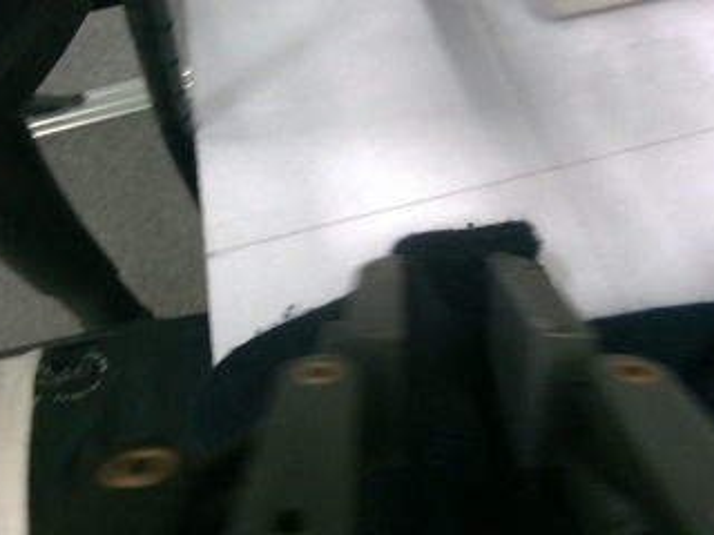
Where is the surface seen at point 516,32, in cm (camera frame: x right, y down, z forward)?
(5.5, -8.1, 16.1)

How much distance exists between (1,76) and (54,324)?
2.474 ft

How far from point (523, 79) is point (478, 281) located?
3.29 inches

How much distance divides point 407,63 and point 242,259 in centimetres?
8.5

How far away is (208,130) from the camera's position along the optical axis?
0.530 feet

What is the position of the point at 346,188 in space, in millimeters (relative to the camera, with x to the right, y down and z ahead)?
(-3, -24, 147)

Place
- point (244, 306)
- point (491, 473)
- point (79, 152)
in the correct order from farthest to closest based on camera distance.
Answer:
point (79, 152) > point (244, 306) > point (491, 473)

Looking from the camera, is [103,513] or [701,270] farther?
[701,270]

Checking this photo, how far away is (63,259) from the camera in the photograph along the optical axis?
0.311 meters

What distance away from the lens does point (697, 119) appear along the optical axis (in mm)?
141

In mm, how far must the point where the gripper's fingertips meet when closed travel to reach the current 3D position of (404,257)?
14

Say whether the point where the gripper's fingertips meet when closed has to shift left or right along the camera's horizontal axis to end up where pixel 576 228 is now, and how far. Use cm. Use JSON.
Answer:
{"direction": "right", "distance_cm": 3.7}

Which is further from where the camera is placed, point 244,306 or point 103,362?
point 103,362

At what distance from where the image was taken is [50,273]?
1.023 feet

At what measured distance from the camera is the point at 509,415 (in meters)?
0.086

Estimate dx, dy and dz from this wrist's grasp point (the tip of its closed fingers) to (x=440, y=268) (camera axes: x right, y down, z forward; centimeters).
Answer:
(0.1, -0.8, 0.1)

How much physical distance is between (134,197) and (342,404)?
3.080 ft

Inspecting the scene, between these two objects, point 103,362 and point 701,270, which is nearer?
point 701,270

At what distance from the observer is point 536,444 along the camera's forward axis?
0.255 ft

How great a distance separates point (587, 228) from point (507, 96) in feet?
0.189

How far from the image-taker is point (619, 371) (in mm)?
67

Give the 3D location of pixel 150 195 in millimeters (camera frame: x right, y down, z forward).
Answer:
(-368, -130, 904)

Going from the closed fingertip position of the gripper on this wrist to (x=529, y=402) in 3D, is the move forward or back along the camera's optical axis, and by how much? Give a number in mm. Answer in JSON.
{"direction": "back", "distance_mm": 34}

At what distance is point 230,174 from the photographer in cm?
15.4

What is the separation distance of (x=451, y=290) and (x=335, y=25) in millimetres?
113

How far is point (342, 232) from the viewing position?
14.2 cm

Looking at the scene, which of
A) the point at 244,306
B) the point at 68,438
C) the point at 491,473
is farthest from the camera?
the point at 68,438
